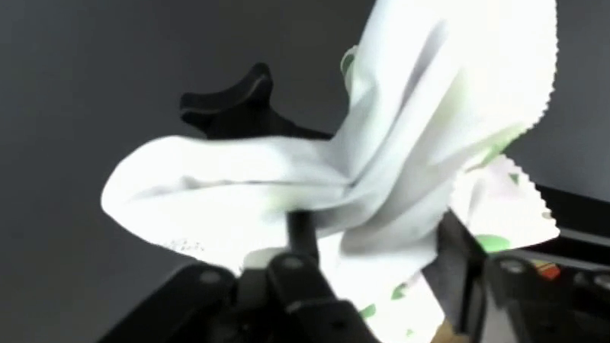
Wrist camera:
So how far is pixel (243, 320) from the white printed cloth @ (405, 141)?
Answer:
6.4 centimetres
Estimate how far from the lens pixel (101, 0) is.
Answer:
35.1 centimetres
Checking: how far is pixel (434, 52) from my camera right now?
Answer:
14.6 centimetres
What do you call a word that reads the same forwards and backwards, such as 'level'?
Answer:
It is called a palindrome.
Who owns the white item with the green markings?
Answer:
I can't tell who owns it from the photo.
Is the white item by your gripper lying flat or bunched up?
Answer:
It is bunched up, with loose folds running through it.
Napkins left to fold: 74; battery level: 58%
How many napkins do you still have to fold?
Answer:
74 napkins
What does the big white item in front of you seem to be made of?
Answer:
It seems to be made of thin, soft fabric.
Could you check which is nearer to the camera, the white printed cloth @ (405, 141) or pixel (102, 144)?
Answer:
The white printed cloth @ (405, 141)
